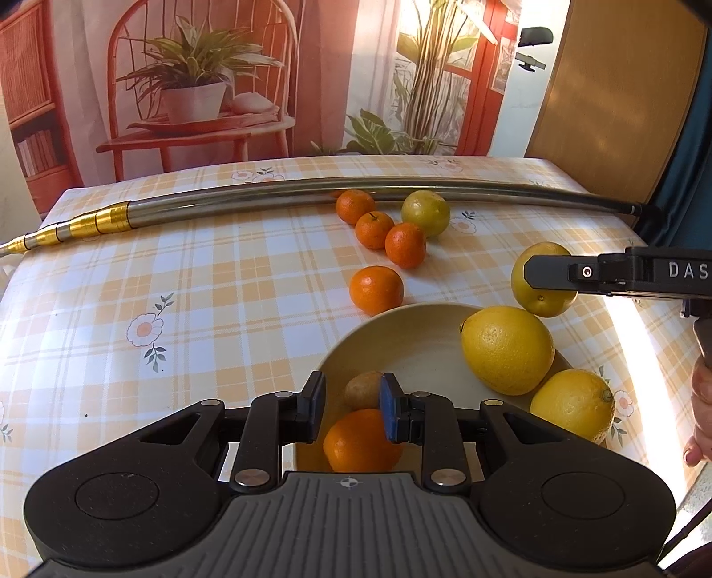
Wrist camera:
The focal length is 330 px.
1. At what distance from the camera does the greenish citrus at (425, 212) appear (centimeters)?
29.5 centimeters
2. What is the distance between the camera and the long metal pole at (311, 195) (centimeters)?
31.9 centimeters
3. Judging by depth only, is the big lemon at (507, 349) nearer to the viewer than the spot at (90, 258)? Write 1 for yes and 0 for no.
1
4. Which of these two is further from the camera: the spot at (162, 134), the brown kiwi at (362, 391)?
The spot at (162, 134)
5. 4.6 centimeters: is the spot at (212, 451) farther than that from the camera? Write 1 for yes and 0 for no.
1
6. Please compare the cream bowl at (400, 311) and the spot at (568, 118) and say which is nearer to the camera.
The cream bowl at (400, 311)
